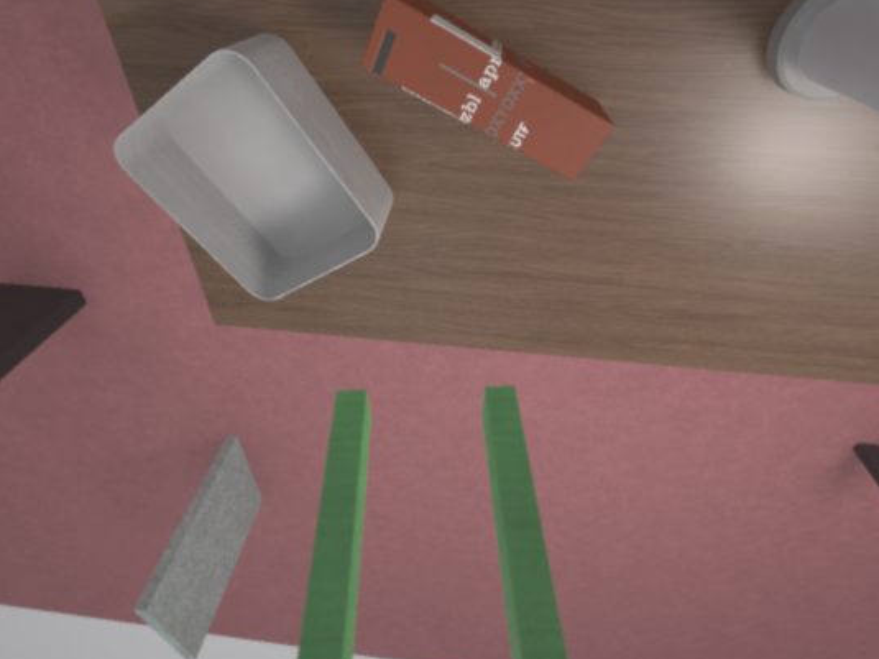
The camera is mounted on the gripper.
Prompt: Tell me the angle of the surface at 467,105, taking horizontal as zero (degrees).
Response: 0

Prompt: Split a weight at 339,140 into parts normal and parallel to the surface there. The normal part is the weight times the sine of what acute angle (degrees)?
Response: 0

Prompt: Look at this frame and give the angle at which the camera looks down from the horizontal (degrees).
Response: 47

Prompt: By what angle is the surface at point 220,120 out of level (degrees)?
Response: 0

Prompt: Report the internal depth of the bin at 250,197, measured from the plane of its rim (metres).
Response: 0.077

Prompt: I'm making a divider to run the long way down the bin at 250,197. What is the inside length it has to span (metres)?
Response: 0.193

